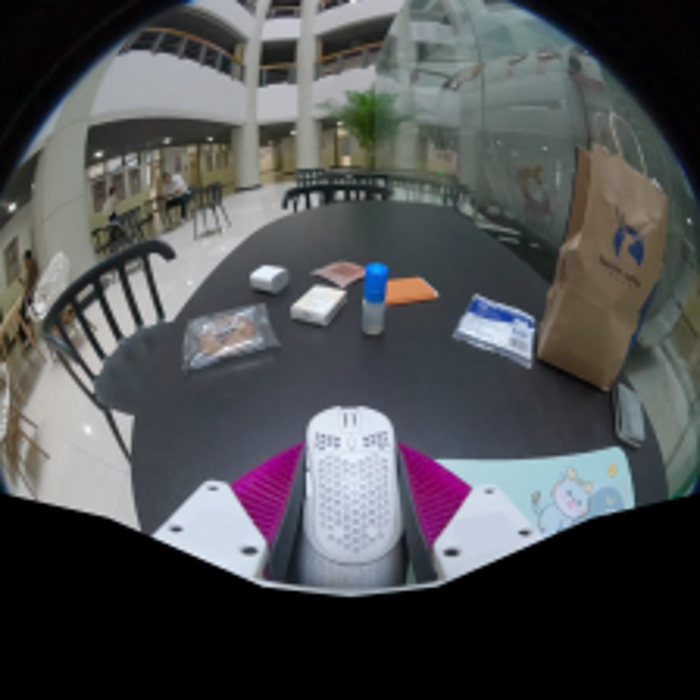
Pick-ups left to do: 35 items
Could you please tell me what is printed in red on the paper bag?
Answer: The print is actually dark blue.
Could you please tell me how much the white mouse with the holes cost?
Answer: Sorry, the photo can't show its price.
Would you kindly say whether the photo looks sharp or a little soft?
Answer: It looks a little soft.
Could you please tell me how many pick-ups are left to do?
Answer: There are 35 items left to pick up.
How far into the scene is the blue-capped bottle at (373, 298), counting from the camera? [inches] Round it.
Answer: 11 inches
